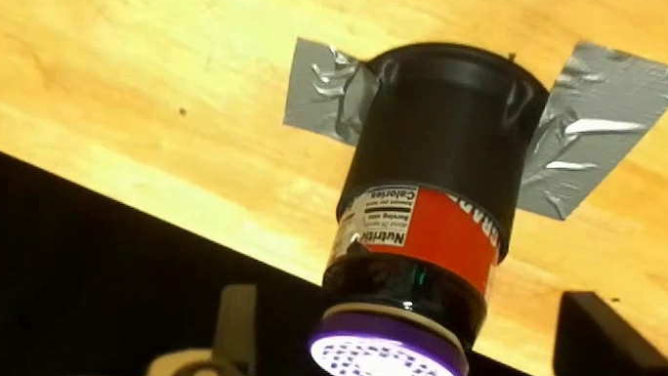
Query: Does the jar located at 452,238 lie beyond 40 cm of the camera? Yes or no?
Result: no
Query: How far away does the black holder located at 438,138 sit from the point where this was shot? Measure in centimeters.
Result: about 31.7 cm
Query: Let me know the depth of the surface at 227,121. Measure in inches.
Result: about 16.5 in
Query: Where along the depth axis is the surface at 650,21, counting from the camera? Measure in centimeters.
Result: about 29.2 cm
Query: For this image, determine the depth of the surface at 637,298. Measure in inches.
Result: about 18.0 in
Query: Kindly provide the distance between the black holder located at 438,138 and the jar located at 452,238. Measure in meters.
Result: about 0.047 m
